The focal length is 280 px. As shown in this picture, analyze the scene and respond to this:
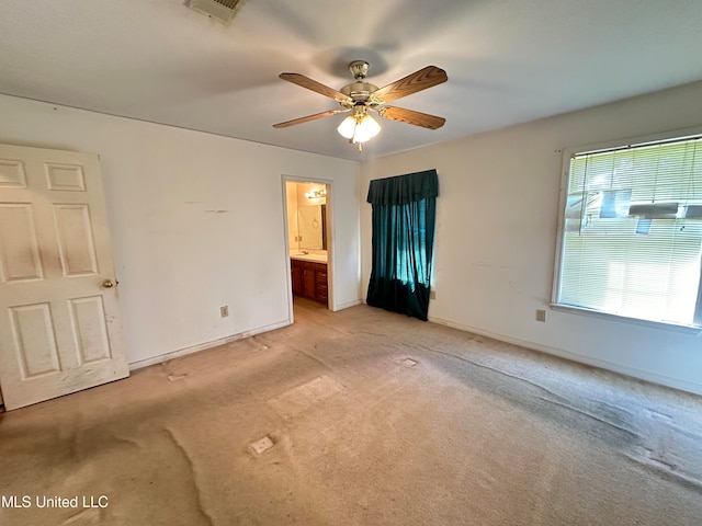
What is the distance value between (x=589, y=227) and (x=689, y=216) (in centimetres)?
59

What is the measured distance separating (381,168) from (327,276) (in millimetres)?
1865

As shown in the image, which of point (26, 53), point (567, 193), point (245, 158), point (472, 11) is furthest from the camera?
point (245, 158)

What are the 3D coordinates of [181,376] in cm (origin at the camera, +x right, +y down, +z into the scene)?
(-156, 104, 254)

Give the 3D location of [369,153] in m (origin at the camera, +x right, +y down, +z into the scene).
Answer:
(0.26, -1.56, 3.97)

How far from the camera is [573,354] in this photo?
2.73 m

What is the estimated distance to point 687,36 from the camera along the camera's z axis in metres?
1.49

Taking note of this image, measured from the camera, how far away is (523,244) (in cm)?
295

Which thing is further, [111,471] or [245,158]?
[245,158]

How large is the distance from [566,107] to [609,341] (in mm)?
2134

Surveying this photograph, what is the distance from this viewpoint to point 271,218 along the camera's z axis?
3486 mm

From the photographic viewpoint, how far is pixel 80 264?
227 centimetres

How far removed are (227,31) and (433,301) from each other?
3.42 metres

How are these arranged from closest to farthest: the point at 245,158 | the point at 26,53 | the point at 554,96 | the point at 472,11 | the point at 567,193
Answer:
1. the point at 472,11
2. the point at 26,53
3. the point at 554,96
4. the point at 567,193
5. the point at 245,158

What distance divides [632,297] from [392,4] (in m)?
2.95

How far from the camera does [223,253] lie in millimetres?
3150

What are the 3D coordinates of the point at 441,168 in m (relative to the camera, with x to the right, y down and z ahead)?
(1.15, -1.20, 3.52)

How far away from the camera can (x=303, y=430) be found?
73.2 inches

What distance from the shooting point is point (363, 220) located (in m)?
4.51

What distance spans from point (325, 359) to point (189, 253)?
1807 mm

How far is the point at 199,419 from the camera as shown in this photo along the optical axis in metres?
1.97

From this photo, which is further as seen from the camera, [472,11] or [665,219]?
[665,219]

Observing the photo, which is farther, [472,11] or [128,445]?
[128,445]
